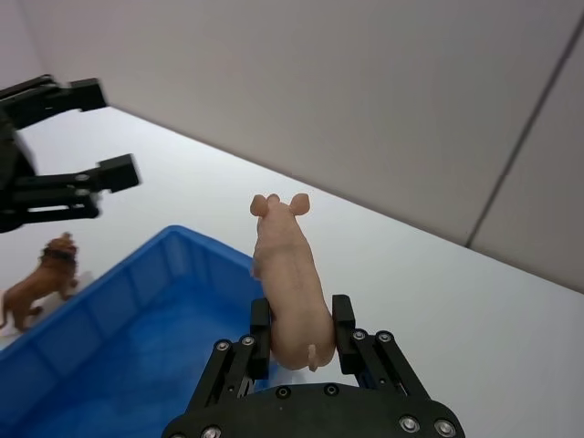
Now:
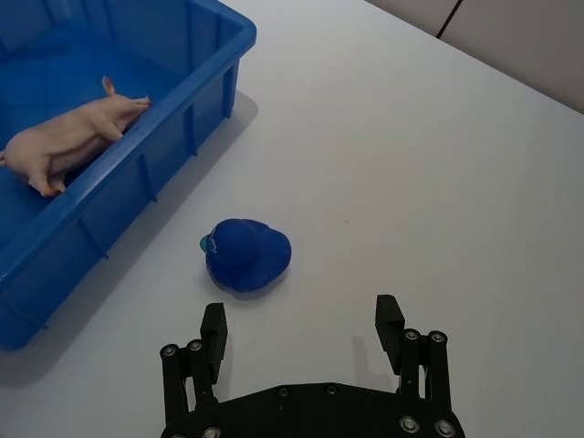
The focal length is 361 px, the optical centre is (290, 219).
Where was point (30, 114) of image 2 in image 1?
[152, 358]
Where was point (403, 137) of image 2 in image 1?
[443, 355]
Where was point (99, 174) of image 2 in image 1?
out of view
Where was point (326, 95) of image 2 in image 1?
[371, 318]
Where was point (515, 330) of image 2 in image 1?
out of view
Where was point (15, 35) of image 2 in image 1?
[148, 296]
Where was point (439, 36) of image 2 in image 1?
[468, 245]
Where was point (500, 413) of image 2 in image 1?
out of view
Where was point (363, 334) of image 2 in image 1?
out of view
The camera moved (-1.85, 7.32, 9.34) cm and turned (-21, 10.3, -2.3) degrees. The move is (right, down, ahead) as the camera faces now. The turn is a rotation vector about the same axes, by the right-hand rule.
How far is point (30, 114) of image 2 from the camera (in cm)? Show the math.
Same point in image 1: (152, 358)
Lens distortion: small
Without the rotation = (152, 358) rotated by (21, -10.3, 2.3) degrees = (81, 218)
Shift in y = 218 - 114 = 104 px
Pixels from centre = 218 - 219 = -1 px
Depth = (focal length * move down - pixels from centre * move ahead) / shift = (361 * 7.32 - (-1) * 9.34) / 104 = (2642.52 - (-9.34)) / 104 = 2651.86 / 104 = 25.5 cm
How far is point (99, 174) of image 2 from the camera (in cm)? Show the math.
Same point in image 1: out of view, so can't triangulate
Depth by eye ≈ 16.0 cm
